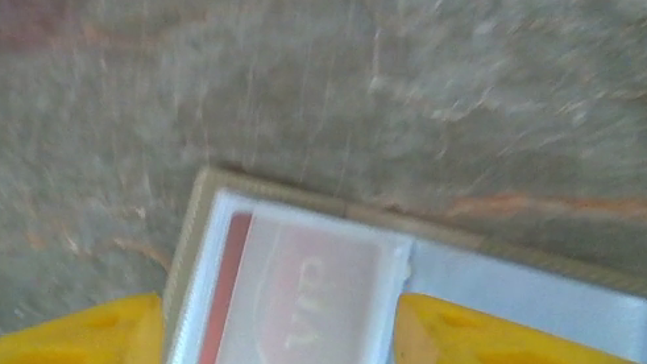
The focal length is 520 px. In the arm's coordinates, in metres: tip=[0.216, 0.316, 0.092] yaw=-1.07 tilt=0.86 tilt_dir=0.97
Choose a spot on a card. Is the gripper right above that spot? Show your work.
Card: pixel (293, 342)
Spot straight below the gripper: (388, 302)
Gap right in the image ≈ -0.032 m
Gap up in the image ≈ -0.012 m
Image right, in the arm's axes = (cos(yaw), sin(yaw)) = (cos(-1.07), sin(-1.07)) = (0.480, -0.877)
Image up, in the arm's axes = (-sin(yaw), cos(yaw)) = (0.877, 0.480)
Move = gap right * image right + gap up * image up = -0.032 * (0.480, -0.877) + (-0.012) * (0.877, 0.480) = (-0.026, 0.022) m
Target = tip + move = (0.216, 0.316) + (-0.026, 0.022) = (0.190, 0.338) m
Distance to move = sqrt((-0.026)^2 + 0.022^2) = 0.034 m
Lined up (within 0.02 m)? 0.034 >= 0.02, so no
